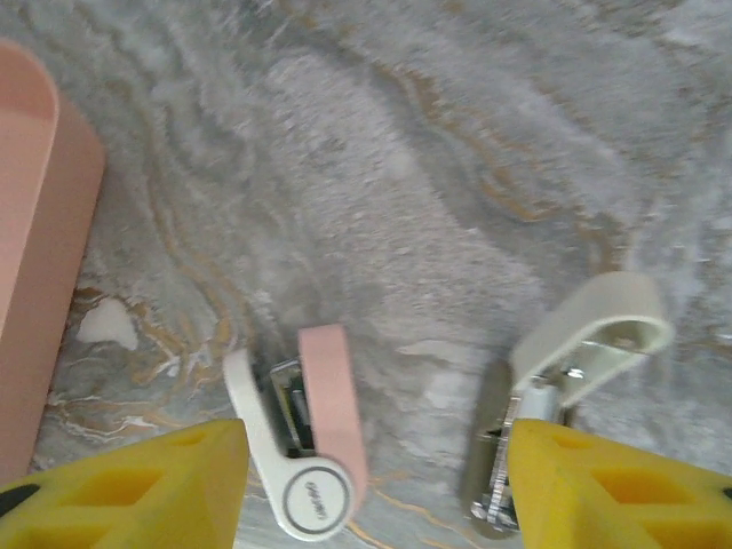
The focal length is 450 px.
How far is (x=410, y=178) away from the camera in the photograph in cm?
18.3

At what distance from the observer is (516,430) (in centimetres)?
8.7

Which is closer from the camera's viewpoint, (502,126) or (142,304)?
(142,304)

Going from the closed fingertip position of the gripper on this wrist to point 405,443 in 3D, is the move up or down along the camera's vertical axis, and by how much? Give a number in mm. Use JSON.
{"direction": "down", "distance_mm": 30}

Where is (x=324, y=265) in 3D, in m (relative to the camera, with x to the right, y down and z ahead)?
(-0.018, -0.004, 0.176)

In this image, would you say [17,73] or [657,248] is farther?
[657,248]

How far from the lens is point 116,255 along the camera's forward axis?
0.551 feet

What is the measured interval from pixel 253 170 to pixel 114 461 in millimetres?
127

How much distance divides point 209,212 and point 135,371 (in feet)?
0.215

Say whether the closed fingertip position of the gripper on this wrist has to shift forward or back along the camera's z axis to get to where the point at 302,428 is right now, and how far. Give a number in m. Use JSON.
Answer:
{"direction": "forward", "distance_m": 0.059}

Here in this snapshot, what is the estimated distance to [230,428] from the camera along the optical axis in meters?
0.084

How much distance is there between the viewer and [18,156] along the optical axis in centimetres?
16.7

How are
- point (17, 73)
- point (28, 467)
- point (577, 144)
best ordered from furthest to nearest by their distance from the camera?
1. point (577, 144)
2. point (28, 467)
3. point (17, 73)

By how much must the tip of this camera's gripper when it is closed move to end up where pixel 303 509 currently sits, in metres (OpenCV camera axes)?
(-0.023, 0.040, 0.049)

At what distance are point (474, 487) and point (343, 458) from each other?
0.056 m

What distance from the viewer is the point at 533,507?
0.080m

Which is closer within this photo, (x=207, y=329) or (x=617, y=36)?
(x=207, y=329)

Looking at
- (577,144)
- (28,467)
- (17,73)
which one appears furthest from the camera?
(577,144)

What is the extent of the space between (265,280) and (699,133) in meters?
0.200

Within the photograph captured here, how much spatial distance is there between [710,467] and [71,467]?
22.9cm

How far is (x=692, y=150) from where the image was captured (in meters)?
0.198

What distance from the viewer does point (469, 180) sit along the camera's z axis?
18.5 centimetres

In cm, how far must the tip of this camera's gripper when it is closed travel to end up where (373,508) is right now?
9.5

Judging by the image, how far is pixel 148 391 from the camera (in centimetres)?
16.5

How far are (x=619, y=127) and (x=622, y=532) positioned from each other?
7.39 inches

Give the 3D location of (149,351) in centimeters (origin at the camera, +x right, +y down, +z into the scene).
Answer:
(-8.3, 2.9, 16.6)

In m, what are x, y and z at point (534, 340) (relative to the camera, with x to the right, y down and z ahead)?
(0.053, 0.021, 0.147)
